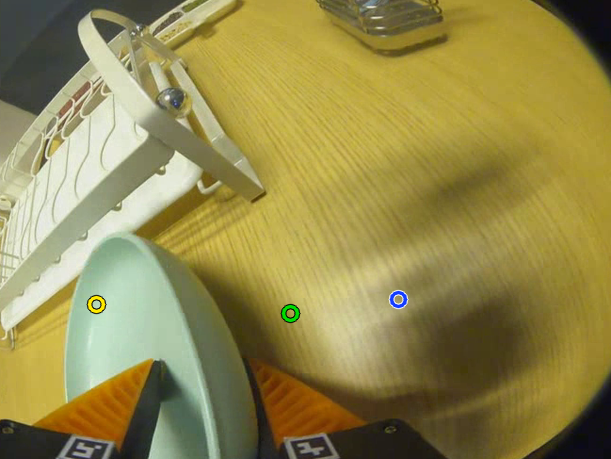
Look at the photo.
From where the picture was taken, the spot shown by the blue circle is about 13 cm away.
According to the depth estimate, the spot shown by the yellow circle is 18 cm from the camera.
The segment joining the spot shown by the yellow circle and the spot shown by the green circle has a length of 15 cm.
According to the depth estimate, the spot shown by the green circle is 15 cm from the camera.
